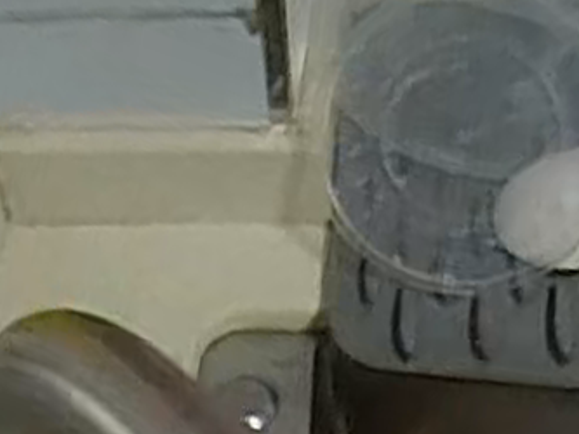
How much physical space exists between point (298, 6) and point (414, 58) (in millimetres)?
118

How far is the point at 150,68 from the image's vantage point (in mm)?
660

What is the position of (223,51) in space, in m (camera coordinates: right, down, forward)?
(-0.031, -0.079, 0.654)

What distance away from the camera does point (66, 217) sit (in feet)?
2.317

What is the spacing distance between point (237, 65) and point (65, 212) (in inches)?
4.82

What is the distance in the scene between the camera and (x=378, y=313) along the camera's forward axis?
0.650m

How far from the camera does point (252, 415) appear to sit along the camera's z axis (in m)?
0.650

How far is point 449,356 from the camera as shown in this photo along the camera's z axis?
62.9 centimetres

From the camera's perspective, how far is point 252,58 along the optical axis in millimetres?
654

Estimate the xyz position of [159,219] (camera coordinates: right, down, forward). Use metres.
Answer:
(-0.066, 0.001, 0.704)

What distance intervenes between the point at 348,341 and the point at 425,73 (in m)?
0.131

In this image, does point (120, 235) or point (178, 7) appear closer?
point (178, 7)

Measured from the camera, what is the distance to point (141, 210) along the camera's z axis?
0.701 meters

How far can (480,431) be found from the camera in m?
0.738

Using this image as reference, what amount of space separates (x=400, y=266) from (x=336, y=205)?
42 mm

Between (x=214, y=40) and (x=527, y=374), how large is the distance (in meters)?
0.212

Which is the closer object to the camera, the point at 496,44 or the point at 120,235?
the point at 496,44

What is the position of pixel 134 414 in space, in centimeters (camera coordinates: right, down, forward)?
(-2.5, 3.2, 22.4)

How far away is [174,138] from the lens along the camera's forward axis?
0.677 metres

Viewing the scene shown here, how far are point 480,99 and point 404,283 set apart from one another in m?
0.096
